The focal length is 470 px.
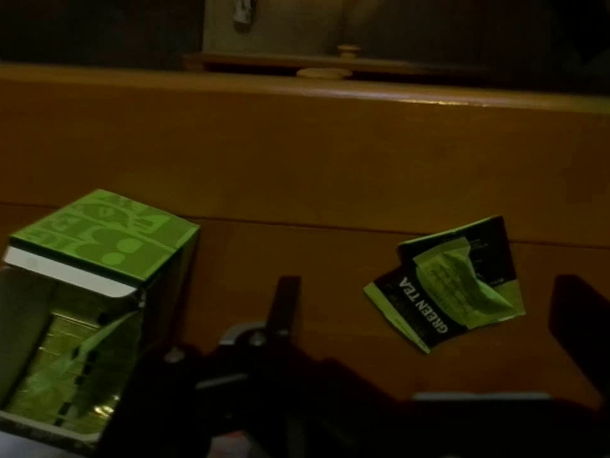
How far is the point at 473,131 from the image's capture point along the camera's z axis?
0.865 feet

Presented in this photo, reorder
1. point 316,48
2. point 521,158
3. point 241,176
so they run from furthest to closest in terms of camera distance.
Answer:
point 316,48 → point 241,176 → point 521,158

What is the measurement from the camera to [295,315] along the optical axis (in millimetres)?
134

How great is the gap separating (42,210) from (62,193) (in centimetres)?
2.0

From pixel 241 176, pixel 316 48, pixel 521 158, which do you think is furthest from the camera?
pixel 316 48

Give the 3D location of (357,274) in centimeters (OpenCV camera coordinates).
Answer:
(3.5, 3.1, 31.1)

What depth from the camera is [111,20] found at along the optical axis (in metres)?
1.071

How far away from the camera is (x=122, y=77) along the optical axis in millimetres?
290

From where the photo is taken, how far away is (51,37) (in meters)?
1.100

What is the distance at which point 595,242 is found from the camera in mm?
276

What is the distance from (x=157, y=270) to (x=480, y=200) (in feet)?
0.626

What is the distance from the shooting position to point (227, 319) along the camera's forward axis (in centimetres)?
33.9

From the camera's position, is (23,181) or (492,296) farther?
(23,181)

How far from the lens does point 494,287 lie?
11.66 inches

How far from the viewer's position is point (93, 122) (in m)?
0.298

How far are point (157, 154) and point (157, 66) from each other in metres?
0.884

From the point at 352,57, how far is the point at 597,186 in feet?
1.946

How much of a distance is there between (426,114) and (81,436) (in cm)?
27.8

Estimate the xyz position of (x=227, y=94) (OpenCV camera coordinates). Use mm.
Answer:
(-45, -79, 280)

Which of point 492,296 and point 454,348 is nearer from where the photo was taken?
point 492,296

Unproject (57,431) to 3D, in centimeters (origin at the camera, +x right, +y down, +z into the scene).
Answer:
(-14.5, 12.0, 28.6)

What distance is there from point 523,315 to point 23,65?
1.172 feet

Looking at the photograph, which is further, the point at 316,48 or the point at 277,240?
the point at 316,48
